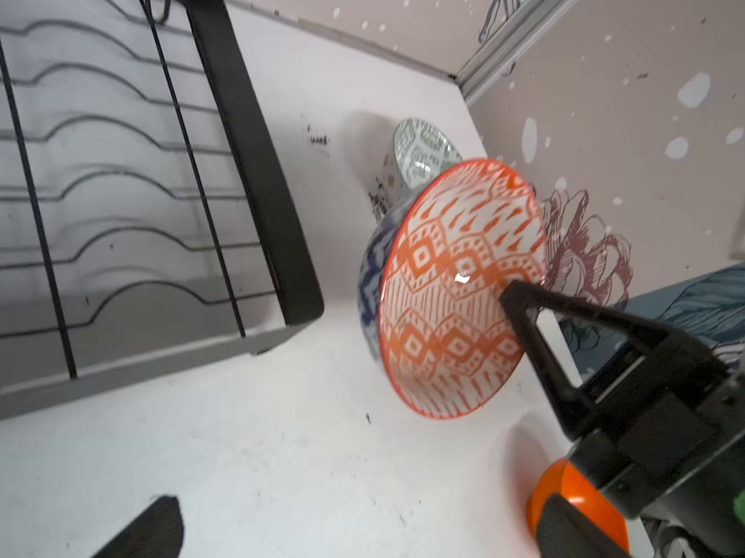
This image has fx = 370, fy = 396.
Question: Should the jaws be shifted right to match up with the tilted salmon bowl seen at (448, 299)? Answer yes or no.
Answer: yes

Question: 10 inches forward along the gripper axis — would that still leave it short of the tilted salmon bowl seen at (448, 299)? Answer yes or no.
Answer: no

